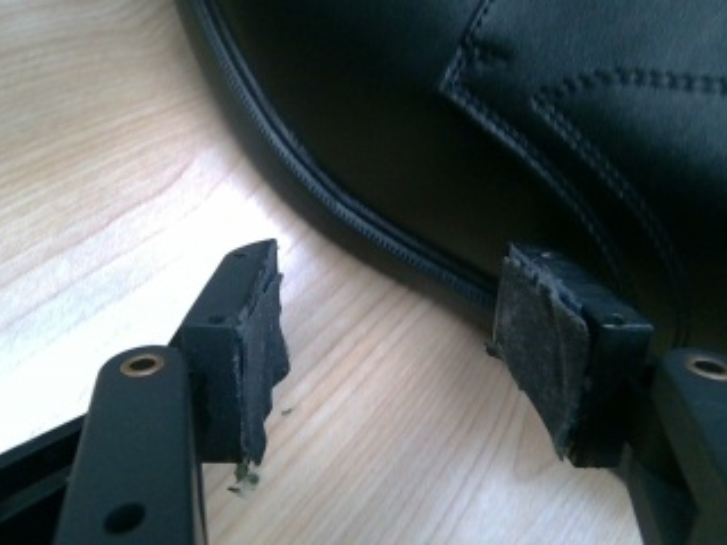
Find the distance between point 123,439 and the camera.
Maybe 5.5 cm.
Find the distance between point 48,371 and the camera.
Maybe 10.9 cm.
Find the distance between point 412,157 and the camera.
Maybe 11.9 cm.
Find the distance between point 471,216 and the camera.
Maybe 11.3 cm.
Find the distance between point 271,273 and the camera.
Maybe 9.6 cm.
Find the distance between point 394,421 and the camera.
Maybe 13.3 cm.
I'm wondering how far point 48,371 is from point 123,439.
Around 7.0 cm, point to point.
